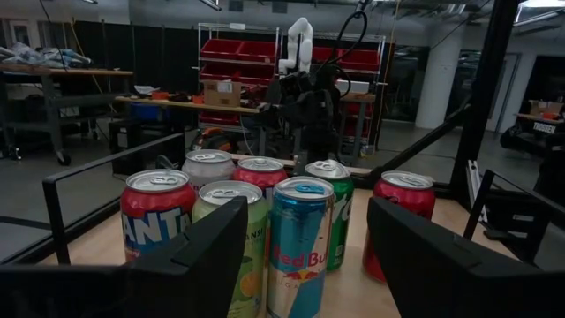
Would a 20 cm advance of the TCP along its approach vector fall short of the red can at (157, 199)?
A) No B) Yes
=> A) No
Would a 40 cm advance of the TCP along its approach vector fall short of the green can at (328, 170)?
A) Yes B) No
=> B) No
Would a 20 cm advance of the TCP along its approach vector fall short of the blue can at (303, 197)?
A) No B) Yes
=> A) No
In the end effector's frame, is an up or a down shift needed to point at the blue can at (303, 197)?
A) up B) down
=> B) down
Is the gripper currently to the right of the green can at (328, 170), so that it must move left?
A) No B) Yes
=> A) No
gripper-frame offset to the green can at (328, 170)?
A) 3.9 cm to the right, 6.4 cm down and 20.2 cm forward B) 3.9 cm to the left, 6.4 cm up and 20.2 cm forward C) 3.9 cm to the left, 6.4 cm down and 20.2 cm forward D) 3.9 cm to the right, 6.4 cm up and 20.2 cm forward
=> A) 3.9 cm to the right, 6.4 cm down and 20.2 cm forward
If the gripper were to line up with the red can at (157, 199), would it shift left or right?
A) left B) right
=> A) left
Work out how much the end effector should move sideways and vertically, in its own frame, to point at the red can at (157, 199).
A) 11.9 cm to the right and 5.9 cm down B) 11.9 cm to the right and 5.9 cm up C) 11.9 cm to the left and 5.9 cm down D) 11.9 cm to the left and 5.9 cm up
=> C) 11.9 cm to the left and 5.9 cm down
